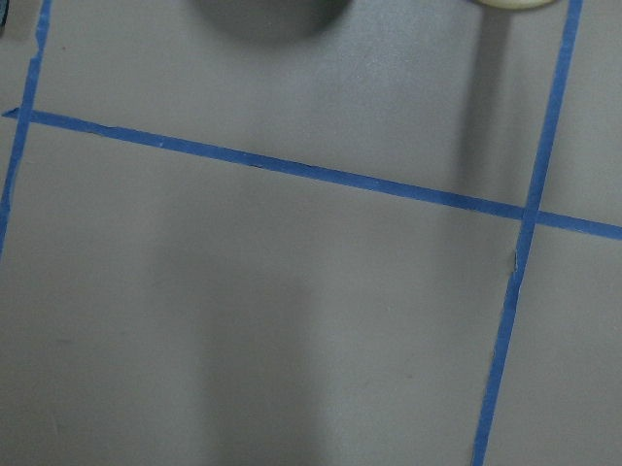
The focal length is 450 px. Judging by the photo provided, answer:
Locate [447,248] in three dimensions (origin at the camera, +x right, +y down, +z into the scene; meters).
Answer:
(0.102, 0.013, 0.340)

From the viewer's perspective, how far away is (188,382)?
1.153 feet

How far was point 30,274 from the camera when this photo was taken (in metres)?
0.357

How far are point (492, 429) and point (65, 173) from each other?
1.265ft

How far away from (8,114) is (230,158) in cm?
18.3

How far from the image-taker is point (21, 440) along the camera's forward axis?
0.360 meters

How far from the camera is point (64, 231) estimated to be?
35.5cm

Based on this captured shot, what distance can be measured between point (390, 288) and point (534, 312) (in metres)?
0.109

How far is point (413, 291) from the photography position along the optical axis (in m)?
0.342

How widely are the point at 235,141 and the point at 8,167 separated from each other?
7.24 inches

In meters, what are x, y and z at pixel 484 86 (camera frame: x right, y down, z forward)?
(0.129, -0.109, 0.337)

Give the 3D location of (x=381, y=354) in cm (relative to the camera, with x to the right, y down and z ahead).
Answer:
(5.3, 9.5, 34.4)

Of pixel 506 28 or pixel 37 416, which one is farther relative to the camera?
pixel 37 416

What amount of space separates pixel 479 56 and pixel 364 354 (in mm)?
242

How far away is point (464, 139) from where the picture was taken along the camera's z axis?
0.338 meters

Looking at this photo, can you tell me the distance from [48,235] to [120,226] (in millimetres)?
60

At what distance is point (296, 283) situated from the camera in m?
0.346

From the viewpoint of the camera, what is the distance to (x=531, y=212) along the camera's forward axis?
337 millimetres

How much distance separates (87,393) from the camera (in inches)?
14.02
